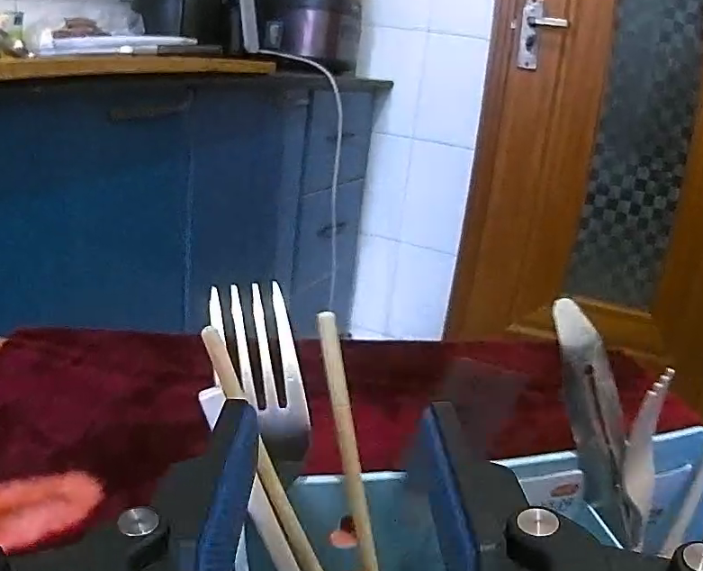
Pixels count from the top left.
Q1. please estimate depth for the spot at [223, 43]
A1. 1.031 m

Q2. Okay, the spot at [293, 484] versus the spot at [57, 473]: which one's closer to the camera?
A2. the spot at [293, 484]

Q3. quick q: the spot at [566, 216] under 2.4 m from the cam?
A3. yep

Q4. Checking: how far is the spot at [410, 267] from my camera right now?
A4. 1.584 m

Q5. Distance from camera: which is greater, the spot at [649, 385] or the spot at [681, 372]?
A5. the spot at [681, 372]

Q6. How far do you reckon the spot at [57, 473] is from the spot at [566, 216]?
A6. 1.272 m

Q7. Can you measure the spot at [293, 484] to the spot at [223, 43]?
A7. 1.061 m

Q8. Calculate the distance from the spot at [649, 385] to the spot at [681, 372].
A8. 1.098 m

